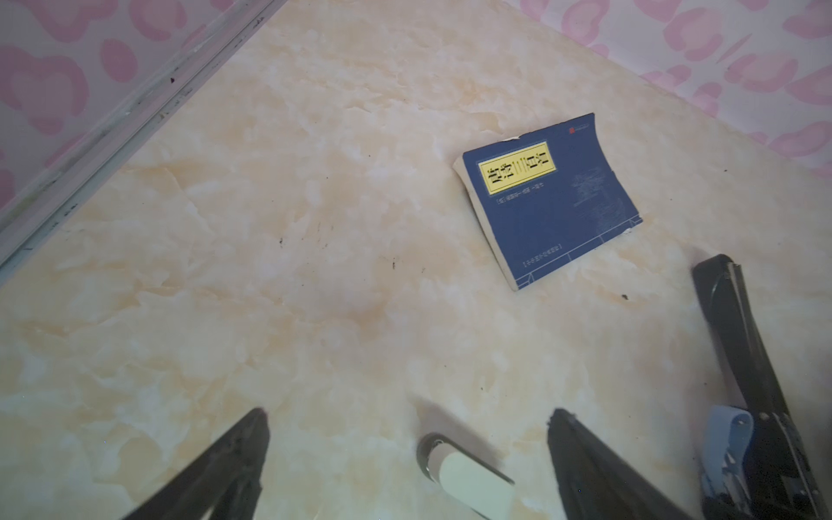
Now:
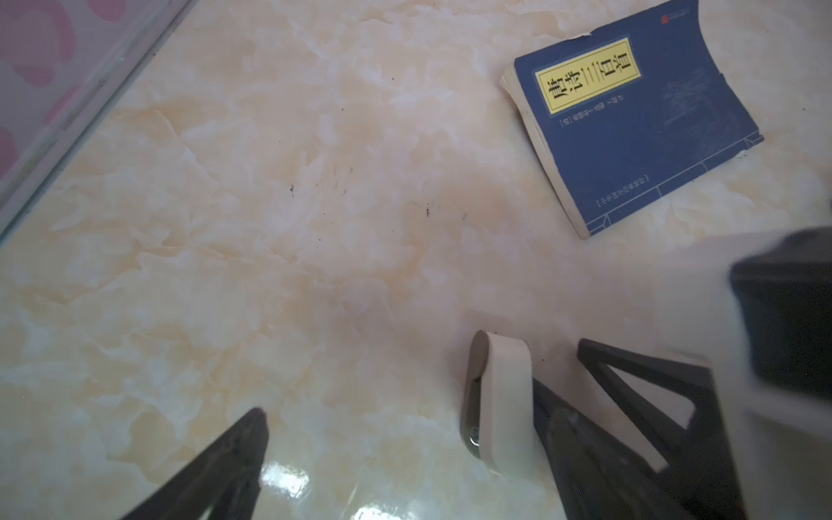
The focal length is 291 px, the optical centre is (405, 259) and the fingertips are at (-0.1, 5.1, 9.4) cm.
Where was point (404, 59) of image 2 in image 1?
[378, 140]
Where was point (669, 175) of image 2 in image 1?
[577, 245]
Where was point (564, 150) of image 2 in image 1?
[500, 222]
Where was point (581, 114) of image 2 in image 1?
[512, 195]
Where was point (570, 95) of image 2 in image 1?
[504, 181]
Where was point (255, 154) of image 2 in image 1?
[250, 210]
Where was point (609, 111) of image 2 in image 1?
[533, 194]
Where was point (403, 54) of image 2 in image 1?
[378, 137]
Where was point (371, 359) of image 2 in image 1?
[342, 388]
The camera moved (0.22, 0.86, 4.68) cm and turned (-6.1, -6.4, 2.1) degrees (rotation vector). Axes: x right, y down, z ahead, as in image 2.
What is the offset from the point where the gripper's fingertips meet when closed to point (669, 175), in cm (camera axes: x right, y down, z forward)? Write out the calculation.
In image 1: (577, 245)
Lens distortion: small
Corrected for the turn = (577, 245) rotated by (6.1, 6.4, -2.1) degrees = (625, 204)
Parallax in x = 625 - 669 = -44 px
Pixels from centre = 625 - 405 = 220 px
Depth = (focal length × move right - pixels from centre × move ahead) / parallax = (291 × 0.22 - 220 × 4.68) / (-44) = (64.02 - 1029.6) / (-44) = -965.58 / (-44) = 21.9 cm
Right of the camera ≈ 20.0 cm
Down from the camera ≈ -6.0 cm
Offset = (right, down, depth) - fingertips = (20.0, -6.0, 21.9) - (-0.1, 5.1, 9.4) = (20.1, -11.1, 12.5) cm
Between the fingers? no
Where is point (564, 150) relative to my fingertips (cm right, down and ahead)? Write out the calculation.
In image 1: (500, 222)
Lens distortion: small, but non-square pixels can throw off triangulation
Depth ≈ 20.8 cm
Right of the camera ≈ 11.4 cm
Down from the camera ≈ -7.3 cm
Offset = (right, down, depth) - fingertips = (11.4, -7.3, 20.8) - (-0.1, 5.1, 9.4) = (11.5, -12.4, 11.4) cm
Between the fingers? no
